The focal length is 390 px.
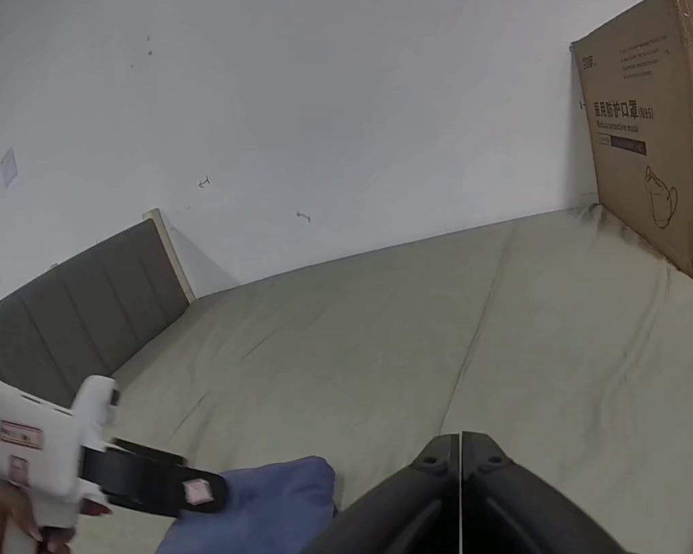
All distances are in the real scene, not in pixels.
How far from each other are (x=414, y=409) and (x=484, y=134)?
0.863m

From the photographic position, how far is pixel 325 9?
1.004 m

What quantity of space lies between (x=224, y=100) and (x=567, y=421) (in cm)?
130.2

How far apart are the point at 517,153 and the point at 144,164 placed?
4.393 feet

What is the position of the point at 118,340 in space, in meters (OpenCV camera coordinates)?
(-0.746, 0.194, 1.124)

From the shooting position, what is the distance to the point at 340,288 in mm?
1009

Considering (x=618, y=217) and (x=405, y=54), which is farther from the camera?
(x=405, y=54)

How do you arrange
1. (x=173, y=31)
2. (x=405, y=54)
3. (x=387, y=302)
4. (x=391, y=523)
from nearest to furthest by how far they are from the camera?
(x=391, y=523), (x=387, y=302), (x=405, y=54), (x=173, y=31)

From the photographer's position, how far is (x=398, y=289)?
0.864 meters

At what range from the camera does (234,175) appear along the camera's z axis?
1.288 meters

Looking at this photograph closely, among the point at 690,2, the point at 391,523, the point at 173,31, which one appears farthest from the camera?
the point at 173,31

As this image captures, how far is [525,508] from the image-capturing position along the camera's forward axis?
62 millimetres

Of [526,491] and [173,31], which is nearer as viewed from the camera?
[526,491]

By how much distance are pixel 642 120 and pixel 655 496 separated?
68.3 centimetres

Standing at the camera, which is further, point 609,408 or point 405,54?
point 405,54

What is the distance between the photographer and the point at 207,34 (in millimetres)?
1121

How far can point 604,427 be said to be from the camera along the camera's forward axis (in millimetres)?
318

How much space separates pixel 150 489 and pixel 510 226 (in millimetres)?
1030

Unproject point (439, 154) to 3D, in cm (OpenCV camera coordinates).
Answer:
(26.2, -36.5, 108.4)

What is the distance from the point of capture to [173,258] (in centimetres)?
146.3

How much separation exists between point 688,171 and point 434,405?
1.795 feet

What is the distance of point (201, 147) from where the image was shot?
1282 mm

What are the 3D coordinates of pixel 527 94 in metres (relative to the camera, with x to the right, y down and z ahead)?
(0.492, -0.535, 0.942)
